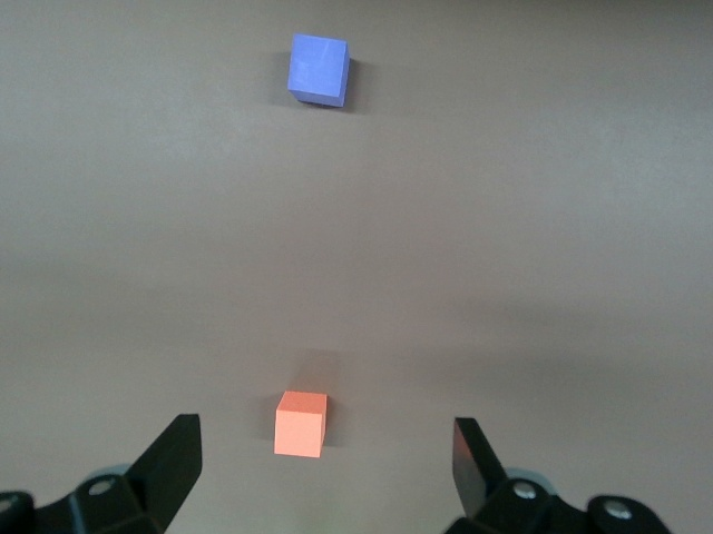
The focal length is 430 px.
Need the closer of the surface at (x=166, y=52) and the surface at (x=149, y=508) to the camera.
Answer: The surface at (x=149, y=508).
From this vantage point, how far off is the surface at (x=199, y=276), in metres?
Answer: 0.587 m.
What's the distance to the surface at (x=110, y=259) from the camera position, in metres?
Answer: 0.587 m.
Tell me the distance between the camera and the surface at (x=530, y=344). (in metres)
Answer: 0.589 m.
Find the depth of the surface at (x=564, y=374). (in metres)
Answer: 0.595 m.
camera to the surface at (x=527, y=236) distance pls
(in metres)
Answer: 0.563 m.
